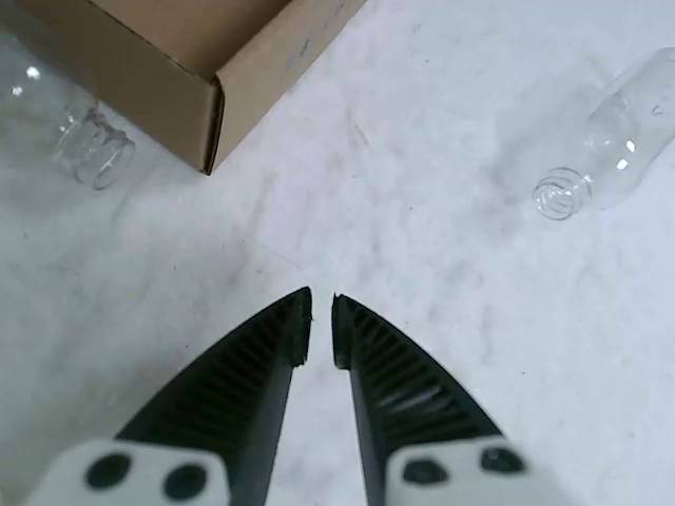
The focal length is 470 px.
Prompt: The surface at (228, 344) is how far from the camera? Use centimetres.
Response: 11.2 centimetres

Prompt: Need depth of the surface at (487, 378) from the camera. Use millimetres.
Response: 186 millimetres

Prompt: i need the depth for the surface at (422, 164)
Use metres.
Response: 0.209 metres

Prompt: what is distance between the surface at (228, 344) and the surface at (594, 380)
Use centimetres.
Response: 16.5 centimetres

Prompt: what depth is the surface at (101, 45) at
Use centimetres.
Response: 13.9 centimetres

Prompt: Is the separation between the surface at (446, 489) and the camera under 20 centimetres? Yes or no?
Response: yes

